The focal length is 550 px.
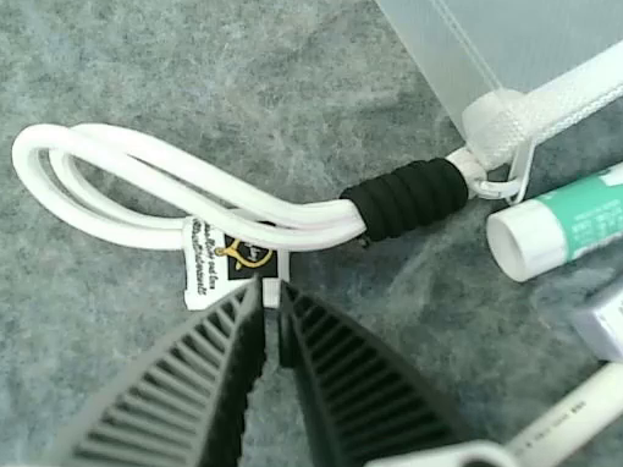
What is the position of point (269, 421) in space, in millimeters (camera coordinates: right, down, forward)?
(-12, 54, 159)

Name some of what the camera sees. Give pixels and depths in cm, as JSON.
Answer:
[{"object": "black wrap", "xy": [409, 197], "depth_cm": 15.4}]

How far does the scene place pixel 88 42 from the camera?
0.193 m

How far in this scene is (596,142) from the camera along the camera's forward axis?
172 mm

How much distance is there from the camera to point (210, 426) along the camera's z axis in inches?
3.51

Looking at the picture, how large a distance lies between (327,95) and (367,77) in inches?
0.57

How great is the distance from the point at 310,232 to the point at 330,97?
5.4 centimetres

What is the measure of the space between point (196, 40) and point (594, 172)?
138 mm

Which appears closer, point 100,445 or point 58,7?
point 100,445

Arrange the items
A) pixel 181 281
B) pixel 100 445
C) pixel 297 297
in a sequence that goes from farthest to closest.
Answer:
pixel 181 281 > pixel 297 297 > pixel 100 445

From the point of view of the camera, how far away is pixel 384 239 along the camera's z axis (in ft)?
0.516

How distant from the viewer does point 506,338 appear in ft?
0.522

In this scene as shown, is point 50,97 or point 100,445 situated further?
point 50,97

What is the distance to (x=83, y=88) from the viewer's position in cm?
18.8

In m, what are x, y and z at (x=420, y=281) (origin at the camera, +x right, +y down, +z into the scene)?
(0.033, 0.014, 0.163)

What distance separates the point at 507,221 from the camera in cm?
14.7

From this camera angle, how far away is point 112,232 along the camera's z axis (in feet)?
0.530

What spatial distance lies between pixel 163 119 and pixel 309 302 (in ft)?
0.300
